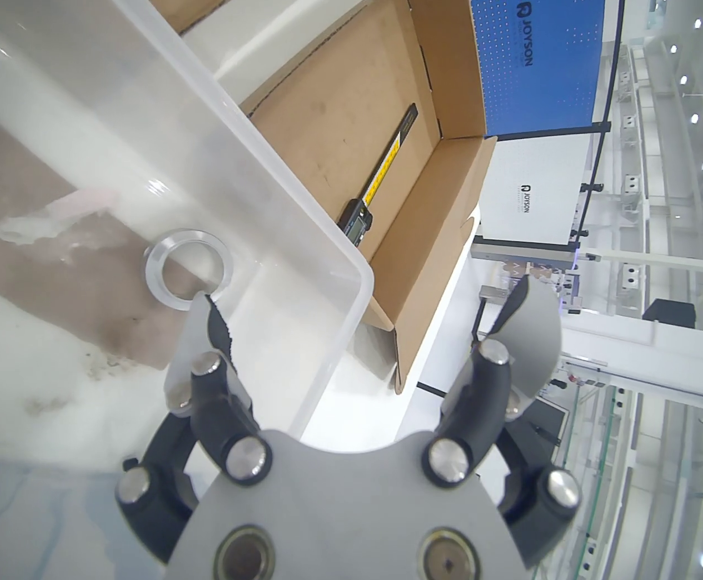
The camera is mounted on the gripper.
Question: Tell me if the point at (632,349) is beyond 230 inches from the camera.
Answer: no

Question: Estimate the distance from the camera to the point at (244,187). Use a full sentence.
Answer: In camera coordinates, the point at (244,187) has a depth of 4.8 inches.

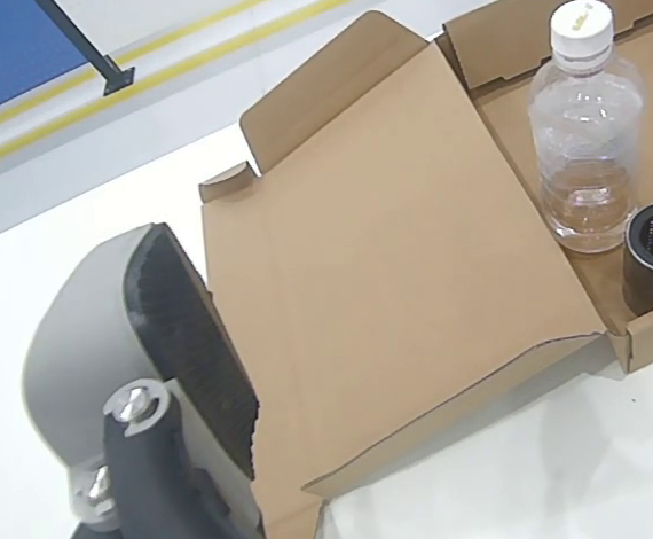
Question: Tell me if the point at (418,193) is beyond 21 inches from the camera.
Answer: no

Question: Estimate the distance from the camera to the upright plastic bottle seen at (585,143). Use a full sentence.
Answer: In camera coordinates, the upright plastic bottle seen at (585,143) has a depth of 10.9 inches.

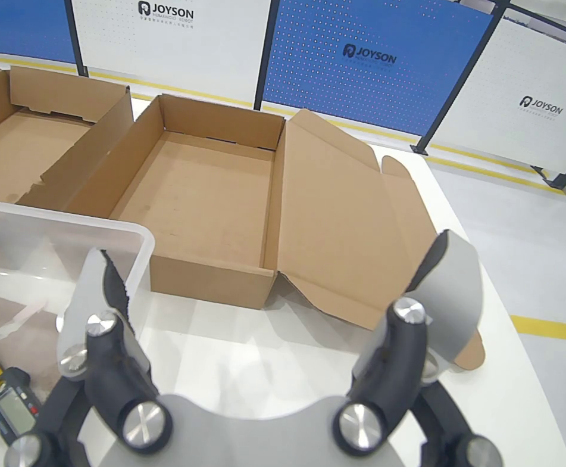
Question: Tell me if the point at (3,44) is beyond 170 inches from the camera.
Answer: no

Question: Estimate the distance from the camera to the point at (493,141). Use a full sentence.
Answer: In camera coordinates, the point at (493,141) has a depth of 96.4 inches.

